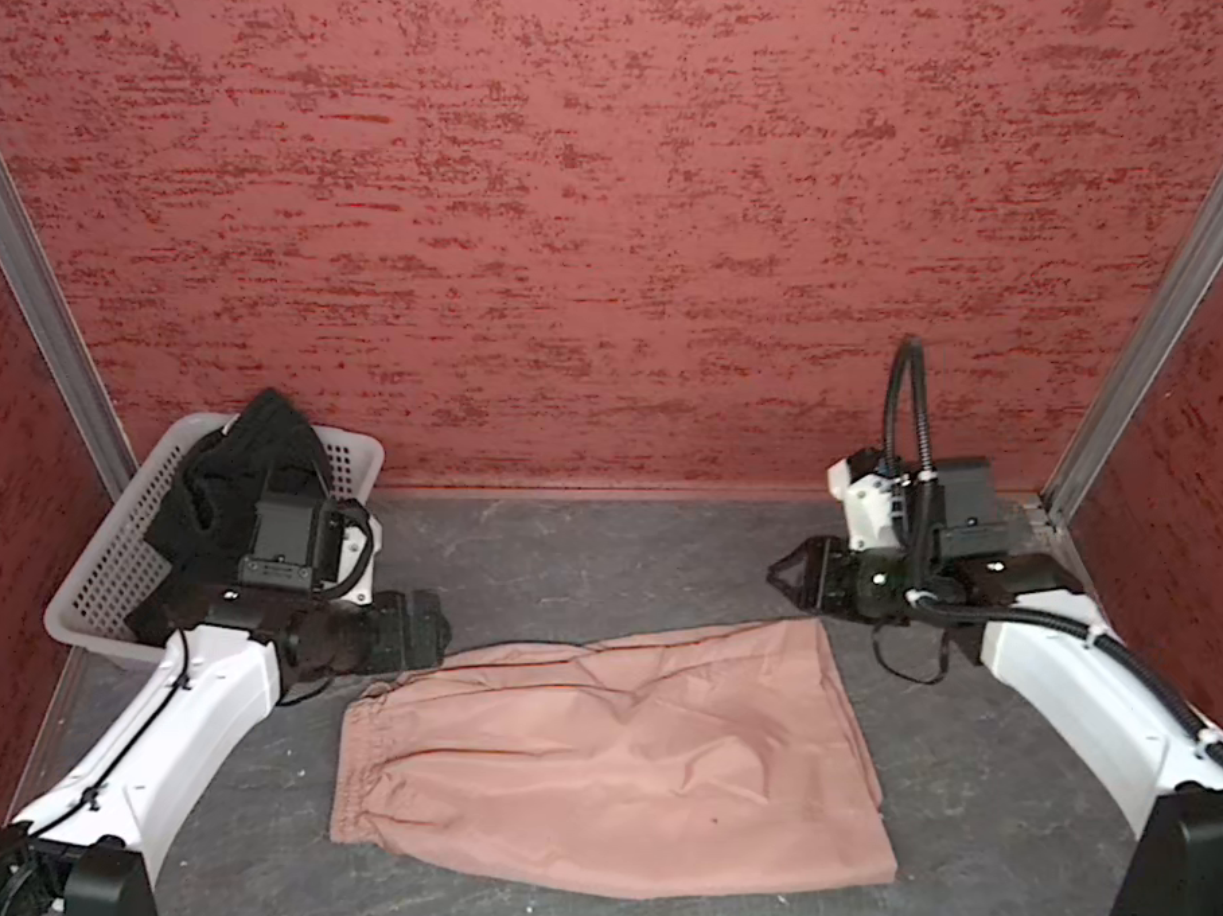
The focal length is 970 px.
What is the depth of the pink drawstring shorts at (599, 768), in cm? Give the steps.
Real size ≈ 52.4 cm
Endpoints: (335, 785), (863, 751)
Size in pixels = sqrt((863 - 335)^2 + (785 - 751)^2) = 529 px
Distance = focal length * real size / size in pixels = 970 * 52.4 / 529 = 96.1 cm
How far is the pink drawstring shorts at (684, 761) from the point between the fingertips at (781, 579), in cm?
20.0
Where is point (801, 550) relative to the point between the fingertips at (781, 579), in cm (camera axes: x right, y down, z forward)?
0.2, -2.4, -6.9
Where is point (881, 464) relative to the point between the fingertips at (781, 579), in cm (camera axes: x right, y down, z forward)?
6.4, -9.5, -9.0
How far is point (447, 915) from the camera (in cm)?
89.8
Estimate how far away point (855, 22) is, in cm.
83.1
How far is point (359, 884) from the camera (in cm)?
91.6
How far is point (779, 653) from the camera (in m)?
1.044
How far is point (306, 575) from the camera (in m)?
0.685
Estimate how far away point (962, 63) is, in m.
0.859
